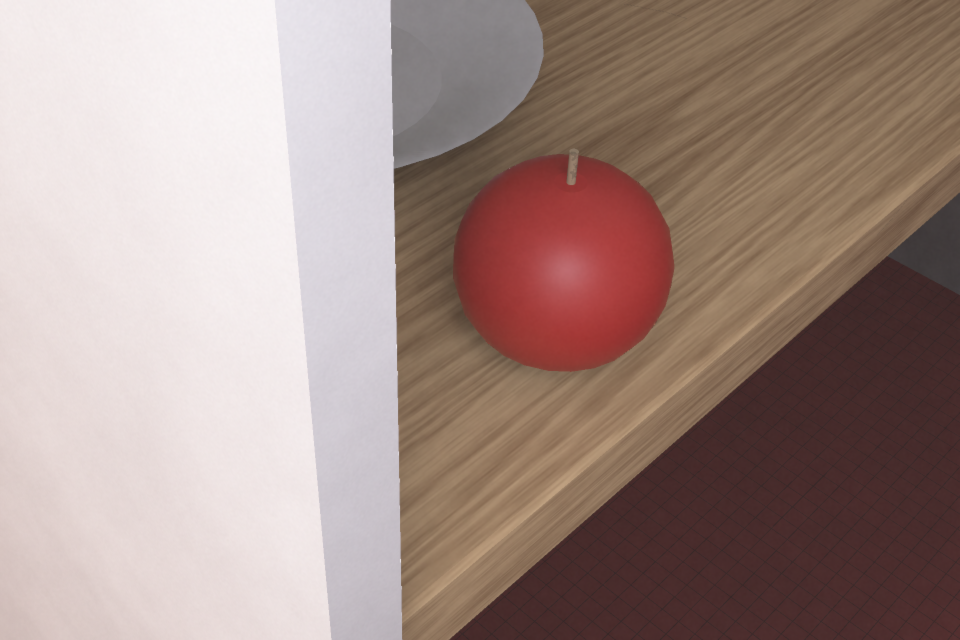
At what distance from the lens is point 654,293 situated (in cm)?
34.3

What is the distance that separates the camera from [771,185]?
0.44 metres

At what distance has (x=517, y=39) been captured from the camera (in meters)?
0.47

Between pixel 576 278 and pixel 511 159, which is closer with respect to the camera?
pixel 576 278

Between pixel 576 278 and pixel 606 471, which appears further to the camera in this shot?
pixel 606 471

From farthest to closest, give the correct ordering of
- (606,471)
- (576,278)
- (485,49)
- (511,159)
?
(485,49)
(511,159)
(606,471)
(576,278)

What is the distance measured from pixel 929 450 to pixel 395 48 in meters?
1.13

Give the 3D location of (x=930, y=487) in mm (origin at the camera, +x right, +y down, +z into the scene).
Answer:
(499, 186, 1405)

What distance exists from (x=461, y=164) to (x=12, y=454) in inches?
6.89

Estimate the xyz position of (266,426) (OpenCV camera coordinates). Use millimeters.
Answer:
(-39, 19, 232)

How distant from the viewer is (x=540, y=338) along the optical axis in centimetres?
34.0

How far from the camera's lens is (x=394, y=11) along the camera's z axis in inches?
19.78

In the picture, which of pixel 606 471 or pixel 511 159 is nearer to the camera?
pixel 606 471

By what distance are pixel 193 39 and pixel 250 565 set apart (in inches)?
5.29

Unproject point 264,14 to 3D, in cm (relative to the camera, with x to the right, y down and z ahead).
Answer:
(-2.8, -4.0, 16.5)

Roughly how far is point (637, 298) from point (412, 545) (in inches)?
3.47

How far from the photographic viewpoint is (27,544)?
43.1 centimetres

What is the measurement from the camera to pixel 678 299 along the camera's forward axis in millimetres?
395

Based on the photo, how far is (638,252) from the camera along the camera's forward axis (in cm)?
33.7

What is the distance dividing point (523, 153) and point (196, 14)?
0.28 m

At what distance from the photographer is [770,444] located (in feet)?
4.74

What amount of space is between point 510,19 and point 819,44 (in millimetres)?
128

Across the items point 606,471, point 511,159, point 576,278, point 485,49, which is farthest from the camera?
point 485,49
